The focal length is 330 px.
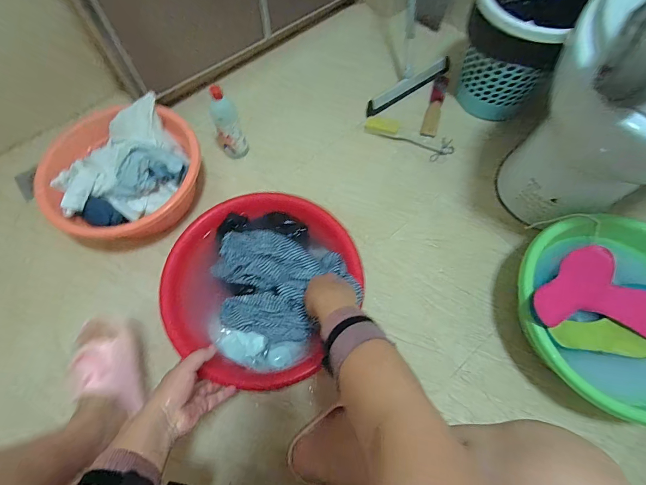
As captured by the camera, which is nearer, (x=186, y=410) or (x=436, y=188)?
(x=186, y=410)

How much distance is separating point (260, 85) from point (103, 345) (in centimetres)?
74.1

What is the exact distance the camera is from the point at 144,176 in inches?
28.41

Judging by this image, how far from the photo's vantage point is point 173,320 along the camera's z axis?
1.958 ft

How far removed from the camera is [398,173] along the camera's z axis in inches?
33.38

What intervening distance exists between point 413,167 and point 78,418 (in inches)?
32.80

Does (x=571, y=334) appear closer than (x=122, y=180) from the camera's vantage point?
Yes

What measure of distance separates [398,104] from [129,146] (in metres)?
0.671

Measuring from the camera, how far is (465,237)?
76.0cm

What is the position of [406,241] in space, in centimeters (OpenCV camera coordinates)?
(18.9, -0.3, 75.6)

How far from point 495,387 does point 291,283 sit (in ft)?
1.466

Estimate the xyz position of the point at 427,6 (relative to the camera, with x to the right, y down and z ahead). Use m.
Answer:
(0.321, -0.726, 1.030)

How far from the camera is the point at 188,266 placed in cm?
63.2

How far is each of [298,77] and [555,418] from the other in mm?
995

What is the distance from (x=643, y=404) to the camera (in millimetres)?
560

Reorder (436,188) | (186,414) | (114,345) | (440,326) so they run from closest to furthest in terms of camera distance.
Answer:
(186,414), (114,345), (440,326), (436,188)

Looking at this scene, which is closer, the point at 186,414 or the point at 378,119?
the point at 186,414

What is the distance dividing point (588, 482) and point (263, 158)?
0.823 metres

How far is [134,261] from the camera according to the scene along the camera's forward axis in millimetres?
765

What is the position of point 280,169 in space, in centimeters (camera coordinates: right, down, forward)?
(-10.9, -18.8, 86.5)

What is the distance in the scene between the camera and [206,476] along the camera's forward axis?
0.597 metres

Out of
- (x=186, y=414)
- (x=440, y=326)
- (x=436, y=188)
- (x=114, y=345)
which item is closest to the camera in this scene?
(x=186, y=414)

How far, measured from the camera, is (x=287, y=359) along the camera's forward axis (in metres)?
0.591
